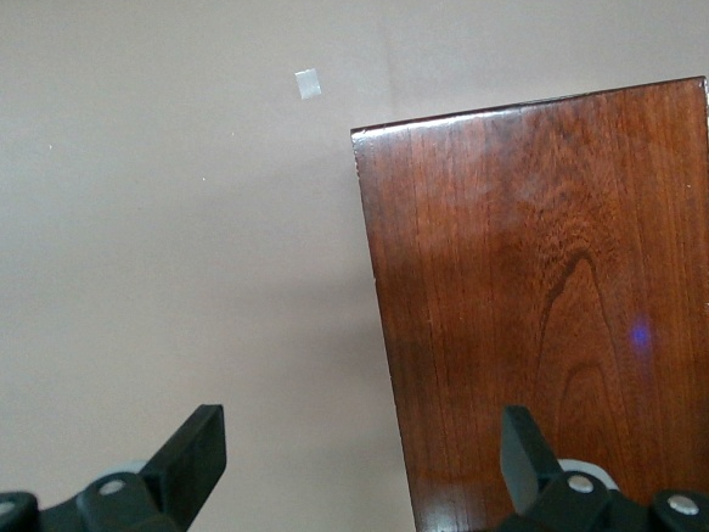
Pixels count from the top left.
1. find the forward offset of the box at (547, 301) from the fingertips along the tool axis
A. 83 mm
B. 127 mm
C. 195 mm
C
2. Before grasping the box at (547, 301), does the gripper need to go left?
A. Yes
B. No
B
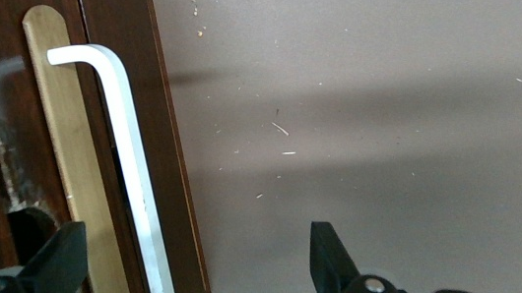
3. find the forward offset of the drawer at (116, 108) from the fingertips along the tool axis
No need to be exact.
12 mm
4. Before grasping the drawer at (116, 108), does the gripper need to go left?
A. No
B. Yes
B
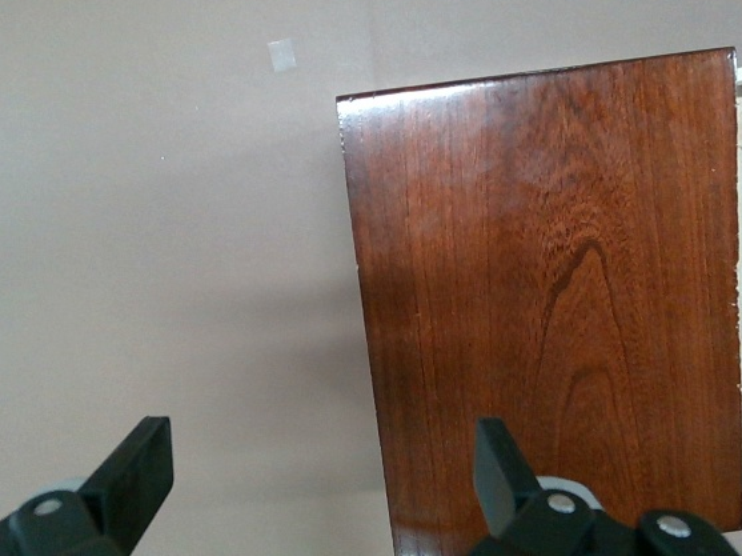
5. find the forward offset of the box at (552, 291) from the fingertips along the tool axis
A. 1666 mm
B. 386 mm
C. 802 mm
D. 186 mm
D
6. Before grasping the box at (552, 291), does the gripper need to go left?
A. Yes
B. No
B
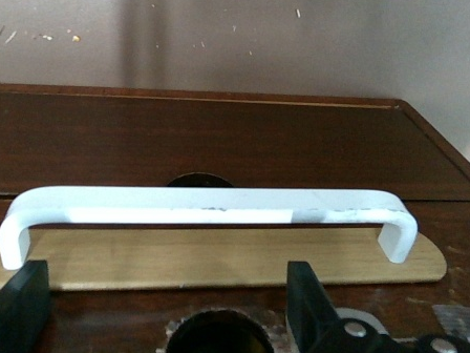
7. Before grasping the white bar handle at (200, 205), does the gripper need to go left?
A. No
B. Yes
A
